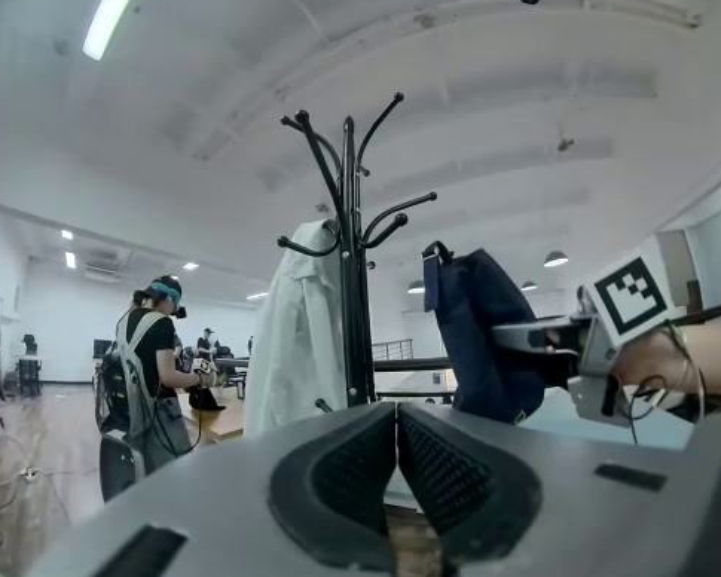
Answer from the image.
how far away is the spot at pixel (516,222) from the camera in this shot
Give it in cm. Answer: Approximately 381.2 cm.
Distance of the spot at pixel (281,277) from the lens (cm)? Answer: I'd say 50.7 cm.
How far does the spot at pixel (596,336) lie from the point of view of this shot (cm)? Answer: Its depth is about 13.6 cm.
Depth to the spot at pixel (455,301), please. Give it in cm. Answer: Maybe 23.2 cm.
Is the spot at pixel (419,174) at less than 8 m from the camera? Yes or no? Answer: Yes
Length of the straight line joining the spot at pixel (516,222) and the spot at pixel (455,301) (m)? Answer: I get 4.903 m.
